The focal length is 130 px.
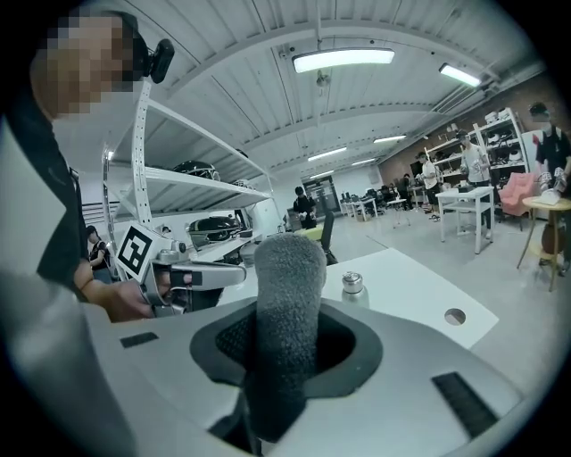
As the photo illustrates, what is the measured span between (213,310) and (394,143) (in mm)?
6300

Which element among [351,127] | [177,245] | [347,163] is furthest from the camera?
[347,163]

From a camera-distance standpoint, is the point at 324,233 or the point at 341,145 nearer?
the point at 324,233

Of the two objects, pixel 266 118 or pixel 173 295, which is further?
pixel 266 118

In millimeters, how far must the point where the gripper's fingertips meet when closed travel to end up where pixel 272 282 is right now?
43

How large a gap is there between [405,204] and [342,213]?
7.850 ft

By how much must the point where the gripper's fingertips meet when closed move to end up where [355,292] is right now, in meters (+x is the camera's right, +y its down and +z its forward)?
(0.179, 0.109, 0.196)

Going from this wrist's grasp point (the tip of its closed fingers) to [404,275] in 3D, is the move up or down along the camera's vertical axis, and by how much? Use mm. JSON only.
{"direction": "down", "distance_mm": 125}

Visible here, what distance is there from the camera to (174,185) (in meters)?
0.569

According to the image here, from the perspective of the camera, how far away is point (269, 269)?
7.6cm

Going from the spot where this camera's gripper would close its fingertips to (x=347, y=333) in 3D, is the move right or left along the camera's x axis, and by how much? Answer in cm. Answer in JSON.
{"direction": "right", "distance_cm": 3.6}

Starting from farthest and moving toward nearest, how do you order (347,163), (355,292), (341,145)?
(347,163) → (341,145) → (355,292)

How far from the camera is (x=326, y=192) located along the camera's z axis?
527.4cm

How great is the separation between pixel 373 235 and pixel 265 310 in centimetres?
363.0

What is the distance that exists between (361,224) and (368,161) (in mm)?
2656

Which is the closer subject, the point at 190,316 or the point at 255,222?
the point at 190,316

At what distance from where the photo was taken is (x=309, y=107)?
1983 mm

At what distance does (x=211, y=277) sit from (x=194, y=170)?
863mm

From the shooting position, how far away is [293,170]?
527.1 centimetres

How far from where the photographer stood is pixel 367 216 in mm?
4673

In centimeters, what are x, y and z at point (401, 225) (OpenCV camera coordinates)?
(294.1, -8.7, 285.8)

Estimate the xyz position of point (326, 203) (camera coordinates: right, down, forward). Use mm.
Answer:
(1569, -1016, 5343)

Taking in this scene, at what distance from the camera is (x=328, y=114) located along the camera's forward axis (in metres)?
2.240

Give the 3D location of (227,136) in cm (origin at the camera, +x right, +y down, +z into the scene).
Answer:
(-117.8, -179.9, 217.8)

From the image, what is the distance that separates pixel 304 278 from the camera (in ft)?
0.233

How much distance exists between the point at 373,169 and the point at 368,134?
1.644 metres

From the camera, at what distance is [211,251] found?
638mm
